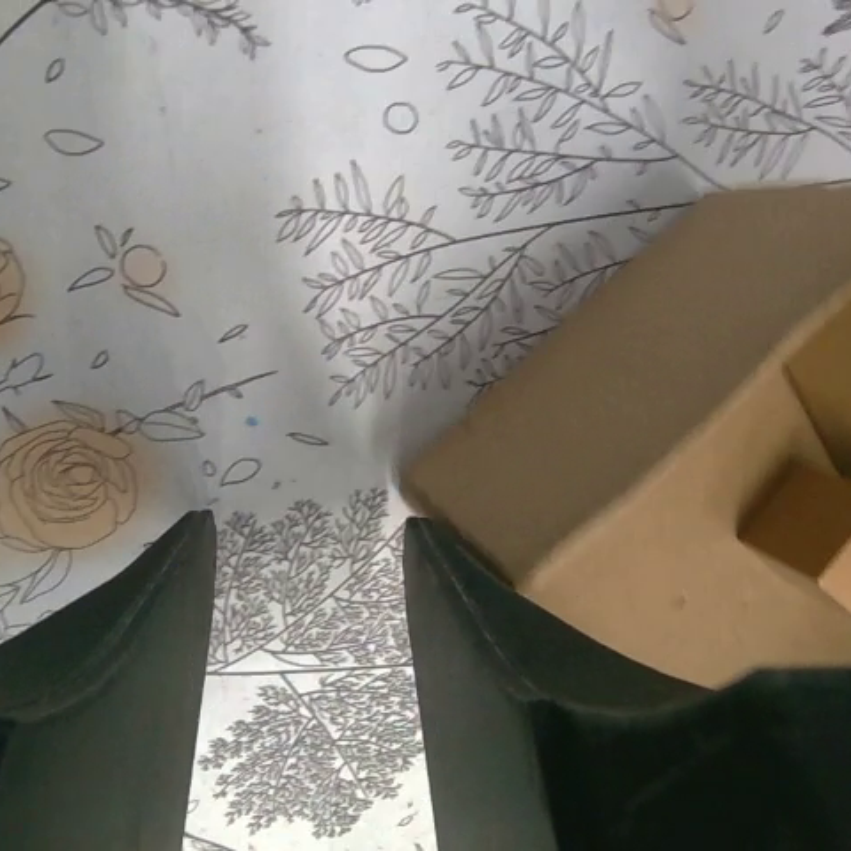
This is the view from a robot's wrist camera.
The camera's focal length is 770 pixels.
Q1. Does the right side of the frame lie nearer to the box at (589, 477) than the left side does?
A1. Yes

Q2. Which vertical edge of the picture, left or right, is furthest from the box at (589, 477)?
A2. Left

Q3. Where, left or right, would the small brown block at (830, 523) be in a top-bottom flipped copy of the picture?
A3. Right

